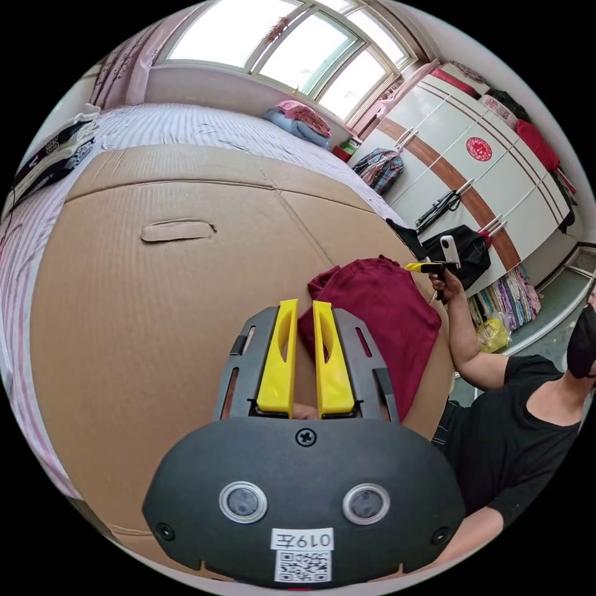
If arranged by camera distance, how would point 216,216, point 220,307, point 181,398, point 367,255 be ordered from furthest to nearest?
point 367,255
point 216,216
point 220,307
point 181,398

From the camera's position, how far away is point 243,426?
0.314 ft

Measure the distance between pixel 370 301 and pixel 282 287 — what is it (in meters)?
0.303

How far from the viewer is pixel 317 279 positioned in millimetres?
486

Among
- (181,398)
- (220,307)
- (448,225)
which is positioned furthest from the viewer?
(448,225)

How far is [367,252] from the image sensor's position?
788mm

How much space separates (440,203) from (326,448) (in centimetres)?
413.7

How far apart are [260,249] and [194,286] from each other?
210mm

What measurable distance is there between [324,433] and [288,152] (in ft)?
6.461

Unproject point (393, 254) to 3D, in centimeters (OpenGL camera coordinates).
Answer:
(58.3, 30.9, -100.1)

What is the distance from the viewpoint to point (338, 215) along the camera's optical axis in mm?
858

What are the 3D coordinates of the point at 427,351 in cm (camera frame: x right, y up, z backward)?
(50.3, -19.4, -58.2)

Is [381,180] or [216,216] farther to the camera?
[381,180]

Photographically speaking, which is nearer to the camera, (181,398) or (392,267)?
(181,398)

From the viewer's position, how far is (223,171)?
0.566 metres

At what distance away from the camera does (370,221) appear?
111.8 cm

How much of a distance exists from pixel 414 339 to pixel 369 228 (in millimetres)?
749

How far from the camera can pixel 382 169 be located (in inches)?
112.61

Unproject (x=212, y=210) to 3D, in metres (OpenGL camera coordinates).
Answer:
(-0.267, 0.275, -0.438)

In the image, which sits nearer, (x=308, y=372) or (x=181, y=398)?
(x=181, y=398)

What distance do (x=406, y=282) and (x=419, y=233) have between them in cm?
323.7

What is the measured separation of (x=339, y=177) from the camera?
1653mm

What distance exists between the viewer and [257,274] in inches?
16.23
